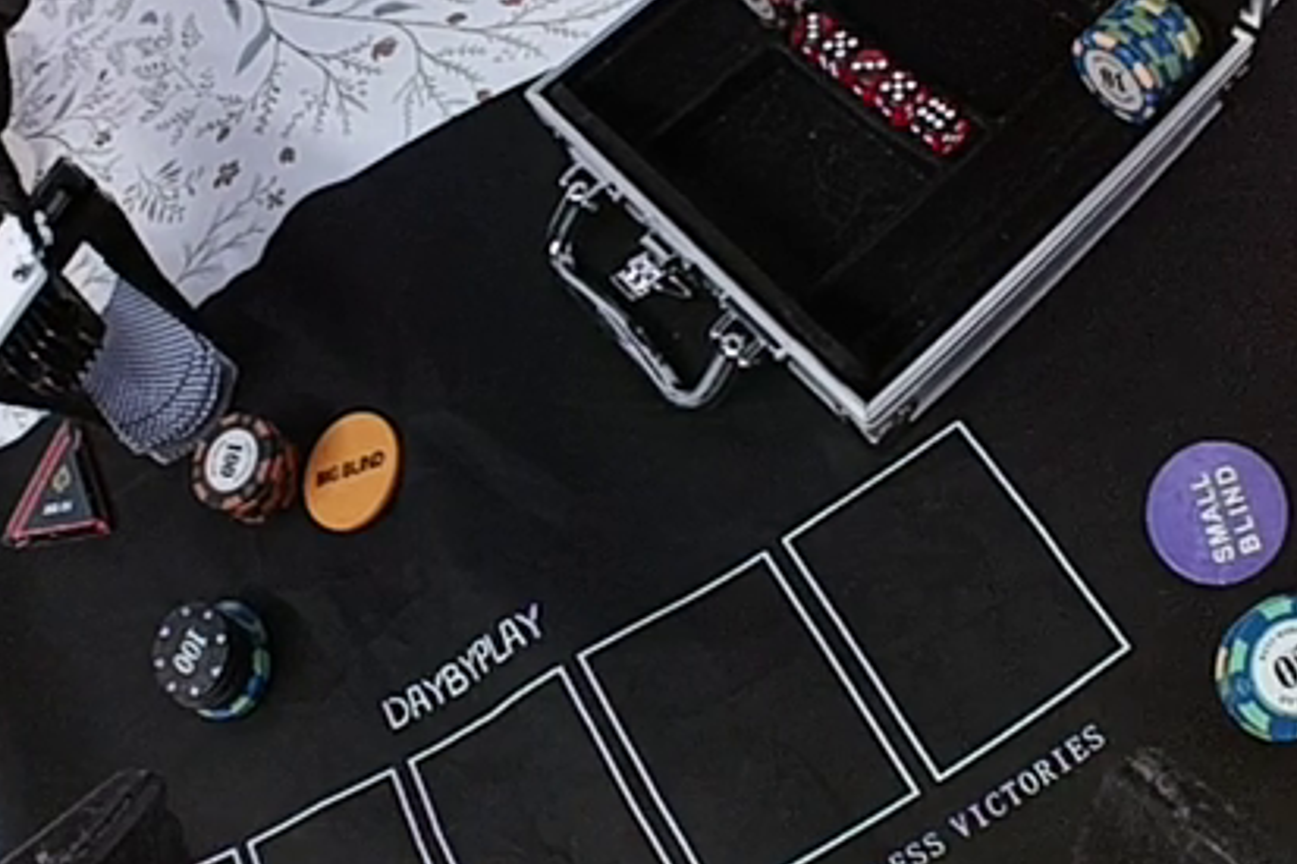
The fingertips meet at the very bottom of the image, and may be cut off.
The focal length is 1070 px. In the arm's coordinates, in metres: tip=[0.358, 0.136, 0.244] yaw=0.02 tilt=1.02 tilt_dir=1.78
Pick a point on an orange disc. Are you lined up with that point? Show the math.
Orange disc: at (356, 460)
Where the gripper would land if lowered straight down: (881, 852)
Error right in the image ≈ -0.185 m
Error up in the image ≈ 0.155 m
Image right, in the arm's axes = (cos(yaw), sin(yaw)) = (cos(0.02), sin(0.02)) = (1.000, 0.020)
Image up, in the arm's axes = (-sin(yaw), cos(yaw)) = (-0.020, 1.000)
Move = error right × image right + error up × image up = -0.185 × (1.000, 0.020) + 0.155 × (-0.020, 1.000) = (-0.188, 0.151) m
New position = tip + move = (0.358, 0.136) + (-0.188, 0.151) = (0.170, 0.287) m
Length of the move = √((-0.188)² + 0.151²) = 0.241 m
Lined up (within 0.02 m)? 0.241 ≥ 0.02, so no
